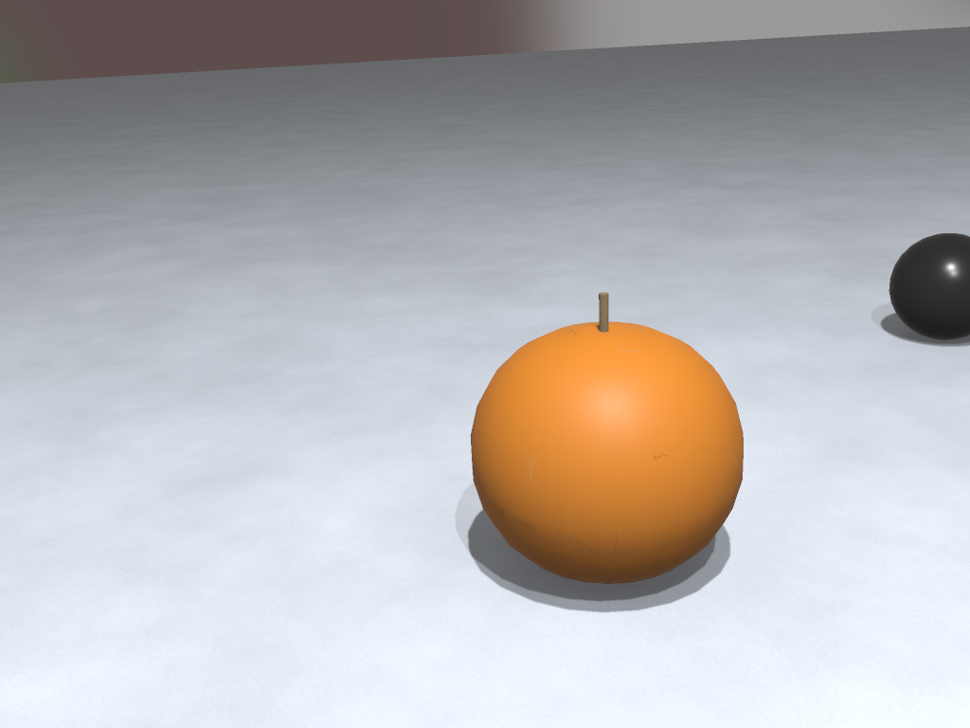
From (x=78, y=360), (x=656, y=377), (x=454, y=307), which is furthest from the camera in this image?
(x=454, y=307)

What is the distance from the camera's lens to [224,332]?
1.730 ft

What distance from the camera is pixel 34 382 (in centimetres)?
46.4

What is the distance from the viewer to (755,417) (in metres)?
0.384

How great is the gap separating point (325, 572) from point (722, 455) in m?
0.117

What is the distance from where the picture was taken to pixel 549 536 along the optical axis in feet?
0.827

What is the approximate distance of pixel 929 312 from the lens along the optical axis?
441 mm

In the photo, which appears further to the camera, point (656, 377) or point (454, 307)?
point (454, 307)

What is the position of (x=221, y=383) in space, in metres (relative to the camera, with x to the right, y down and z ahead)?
(-0.117, 0.009, 0.451)

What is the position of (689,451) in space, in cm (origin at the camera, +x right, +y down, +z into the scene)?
(4.9, 2.1, 24.6)

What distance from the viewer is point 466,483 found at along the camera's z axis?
0.341 metres

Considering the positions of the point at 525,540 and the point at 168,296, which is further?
the point at 168,296

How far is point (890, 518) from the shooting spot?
0.305m

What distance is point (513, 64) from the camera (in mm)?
3349

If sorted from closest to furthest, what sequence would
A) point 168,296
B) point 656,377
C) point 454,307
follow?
point 656,377 < point 454,307 < point 168,296

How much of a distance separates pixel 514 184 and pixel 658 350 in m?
0.710

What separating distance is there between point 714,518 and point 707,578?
28 mm

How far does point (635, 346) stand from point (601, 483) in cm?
3.8

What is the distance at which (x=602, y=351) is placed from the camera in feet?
0.841

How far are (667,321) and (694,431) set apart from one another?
26.6cm

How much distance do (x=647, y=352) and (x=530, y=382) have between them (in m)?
0.030

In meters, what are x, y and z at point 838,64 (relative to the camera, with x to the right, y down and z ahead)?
(0.870, -0.735, 2.493)

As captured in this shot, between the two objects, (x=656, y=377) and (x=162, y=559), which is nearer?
(x=656, y=377)
